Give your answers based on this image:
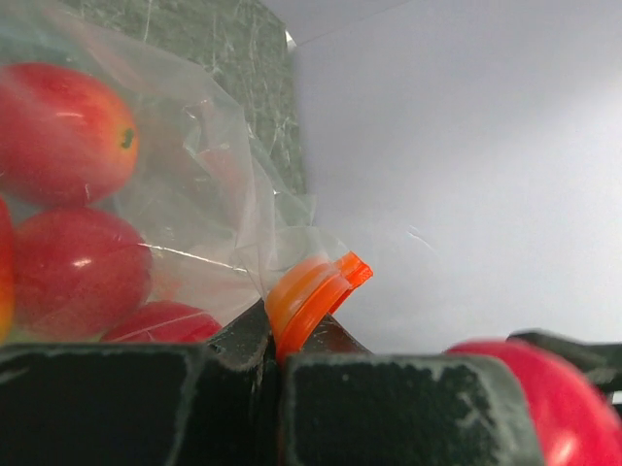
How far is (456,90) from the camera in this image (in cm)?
70.4

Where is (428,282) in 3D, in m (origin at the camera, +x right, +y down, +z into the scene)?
(0.226, 0.089, 0.729)

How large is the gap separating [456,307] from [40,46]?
70.2 centimetres

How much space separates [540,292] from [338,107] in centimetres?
52.5

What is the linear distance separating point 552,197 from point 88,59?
690mm

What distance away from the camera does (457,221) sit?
705 mm

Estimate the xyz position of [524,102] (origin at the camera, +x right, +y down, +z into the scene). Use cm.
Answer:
(37.2, -23.1, 65.3)

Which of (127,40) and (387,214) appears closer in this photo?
(127,40)

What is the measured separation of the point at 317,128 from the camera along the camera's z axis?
0.831 m

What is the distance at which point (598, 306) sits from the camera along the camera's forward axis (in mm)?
609

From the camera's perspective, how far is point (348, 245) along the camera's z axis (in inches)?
31.53

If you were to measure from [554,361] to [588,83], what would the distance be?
668 millimetres

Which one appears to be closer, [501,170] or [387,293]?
[501,170]

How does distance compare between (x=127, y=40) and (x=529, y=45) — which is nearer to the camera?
(x=127, y=40)

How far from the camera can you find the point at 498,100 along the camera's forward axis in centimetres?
67.2

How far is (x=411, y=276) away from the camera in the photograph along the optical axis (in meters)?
0.743

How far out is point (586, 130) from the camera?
0.613 m

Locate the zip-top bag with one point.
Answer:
[214, 165]
